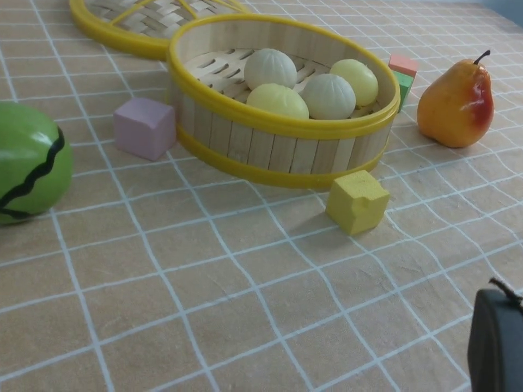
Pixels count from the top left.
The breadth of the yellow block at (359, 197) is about 5 cm.
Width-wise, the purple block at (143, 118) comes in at 5 cm.
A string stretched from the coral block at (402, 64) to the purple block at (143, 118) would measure 34 cm.
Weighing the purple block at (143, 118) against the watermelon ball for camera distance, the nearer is the watermelon ball.
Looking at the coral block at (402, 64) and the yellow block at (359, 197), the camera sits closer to the yellow block.
